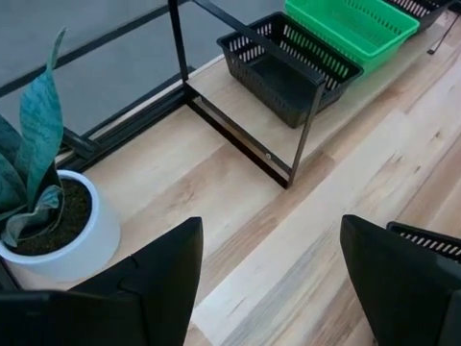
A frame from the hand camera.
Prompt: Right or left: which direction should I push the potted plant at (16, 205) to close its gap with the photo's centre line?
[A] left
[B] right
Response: [B] right

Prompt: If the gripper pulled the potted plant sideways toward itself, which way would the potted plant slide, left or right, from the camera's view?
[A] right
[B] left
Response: [A] right

